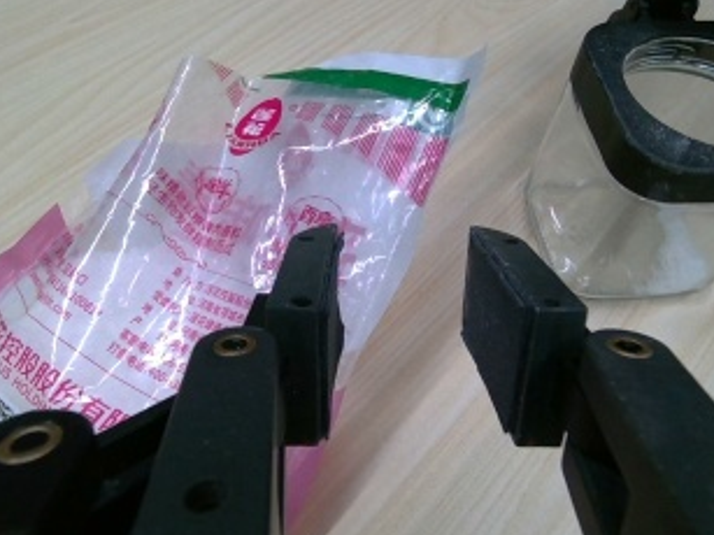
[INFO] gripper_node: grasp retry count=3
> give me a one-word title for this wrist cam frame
Gripper
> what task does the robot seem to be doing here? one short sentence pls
The gripper seems to be reaching with open jaws to pick something up from the table.
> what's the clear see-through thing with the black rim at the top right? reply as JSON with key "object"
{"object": "glass jar"}
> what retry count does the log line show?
3 grasp retries
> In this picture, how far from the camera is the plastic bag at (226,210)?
7.1 inches
